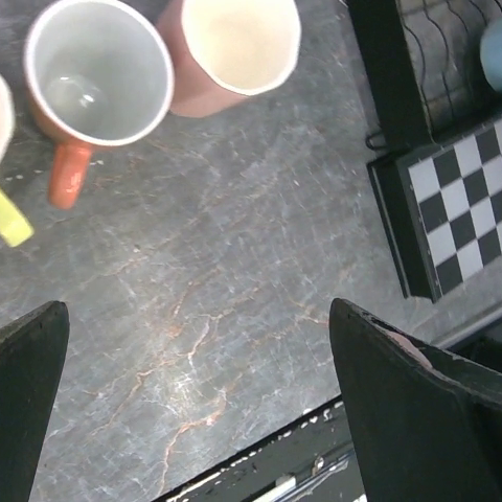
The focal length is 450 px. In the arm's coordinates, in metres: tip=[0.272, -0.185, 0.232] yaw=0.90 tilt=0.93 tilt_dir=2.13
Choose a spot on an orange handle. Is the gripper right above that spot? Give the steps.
Orange handle: pixel (73, 154)
Spot straight below the gripper: (81, 270)
Gap right in the image: about -0.018 m
Gap up in the image: about 0.074 m
Image right, in the arm's axes = (cos(yaw), sin(yaw)) = (cos(0.90), sin(0.90)) = (0.622, 0.783)
Image up, in the arm's axes = (-sin(yaw), cos(yaw)) = (-0.783, 0.622)
Move = gap right * image right + gap up * image up = -0.018 * (0.622, 0.783) + 0.074 * (-0.783, 0.622) = (-0.069, 0.032) m
Target = tip + move = (0.272, -0.185) + (-0.069, 0.032) = (0.203, -0.153) m
Distance to move = sqrt((-0.069)^2 + 0.032^2) = 0.076 m
Lined up (within 0.02 m)? 0.076 >= 0.02, so no
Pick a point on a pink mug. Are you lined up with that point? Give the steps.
Pink mug: pixel (230, 39)
Spot straight below the gripper: (81, 270)
Gap right in the image: about 0.100 m
Gap up in the image: about 0.173 m
Image right, in the arm's axes = (cos(yaw), sin(yaw)) = (cos(0.90), sin(0.90)) = (0.622, 0.783)
Image up, in the arm's axes = (-sin(yaw), cos(yaw)) = (-0.783, 0.622)
Move = gap right * image right + gap up * image up = 0.100 * (0.622, 0.783) + 0.173 * (-0.783, 0.622) = (-0.073, 0.186) m
Target = tip + move = (0.272, -0.185) + (-0.073, 0.186) = (0.199, 0.001) m
Distance to move = sqrt((-0.073)^2 + 0.186^2) = 0.200 m
Lined up (within 0.02 m)? 0.200 >= 0.02, so no
